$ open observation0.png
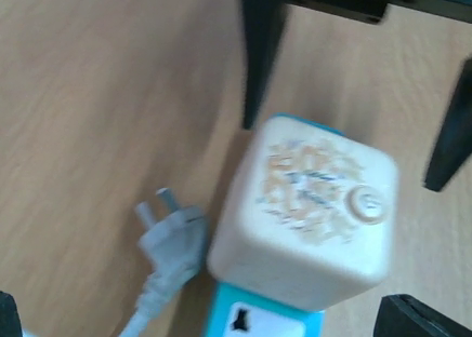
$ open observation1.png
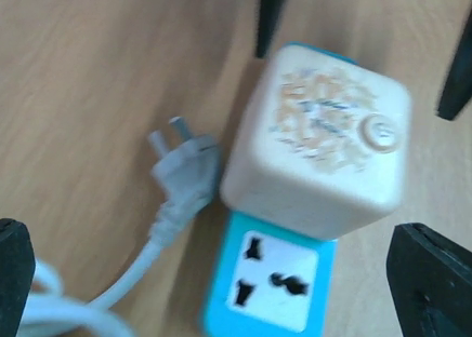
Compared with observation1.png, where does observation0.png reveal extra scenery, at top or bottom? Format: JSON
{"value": "top"}
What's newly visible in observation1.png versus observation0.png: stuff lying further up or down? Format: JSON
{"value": "down"}
